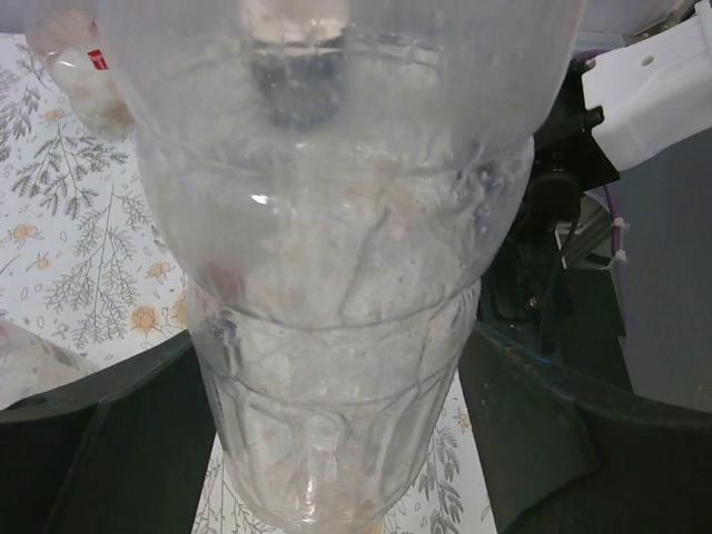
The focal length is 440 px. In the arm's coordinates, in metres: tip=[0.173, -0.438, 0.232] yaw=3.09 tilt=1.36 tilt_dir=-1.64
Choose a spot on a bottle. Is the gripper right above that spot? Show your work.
Bottle: pixel (36, 366)
Going straight down, the gripper lands at: (328, 421)
Offset right in the image ≈ -0.164 m
Offset up in the image ≈ 0.010 m
Image right, in the arm's axes = (cos(yaw), sin(yaw)) = (cos(3.09), sin(3.09)) = (-0.999, 0.052)
Image up, in the arm's axes = (-sin(yaw), cos(yaw)) = (-0.052, -0.999)
Move = offset right * image right + offset up * image up = -0.164 * (-0.999, 0.052) + 0.010 * (-0.052, -0.999) = (0.163, -0.019) m
Target = tip + move = (0.173, -0.438) + (0.163, -0.019) = (0.336, -0.457) m
Length of the move = sqrt(0.163^2 + (-0.019)^2) = 0.164 m
Lined up (within 0.02 m)? 0.164 >= 0.02, so no
